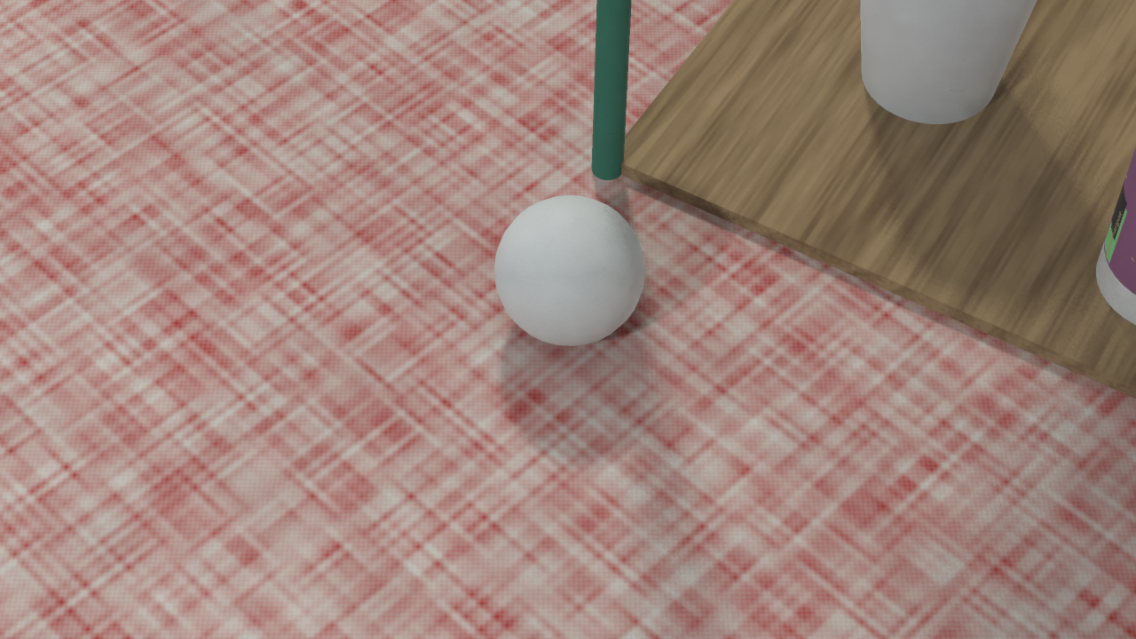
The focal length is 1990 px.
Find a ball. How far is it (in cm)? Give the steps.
Location: (569, 270)
Opposite edges: (569, 195), (569, 345)
Apparent size = 345 - 195 = 150 px
True size ≈ 5.5 cm
Depth = focal length × true size / apparent size = 1990 × 5.5 / 150 = 73.0 cm
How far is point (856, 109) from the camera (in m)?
0.836
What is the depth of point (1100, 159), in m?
0.820
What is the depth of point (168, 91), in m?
0.847
